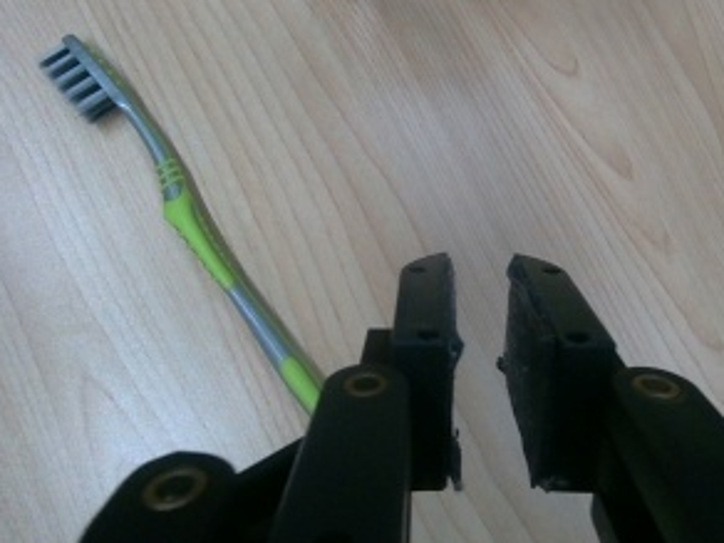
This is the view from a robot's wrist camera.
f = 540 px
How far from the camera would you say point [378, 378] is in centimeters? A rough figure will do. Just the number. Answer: 7
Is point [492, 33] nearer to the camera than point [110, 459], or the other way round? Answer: point [110, 459]
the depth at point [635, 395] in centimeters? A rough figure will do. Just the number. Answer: 7
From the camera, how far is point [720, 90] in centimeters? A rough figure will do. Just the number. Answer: 23
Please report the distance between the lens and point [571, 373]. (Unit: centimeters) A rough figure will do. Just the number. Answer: 7
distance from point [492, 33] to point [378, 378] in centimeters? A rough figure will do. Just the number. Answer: 20
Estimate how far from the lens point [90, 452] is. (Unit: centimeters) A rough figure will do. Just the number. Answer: 19
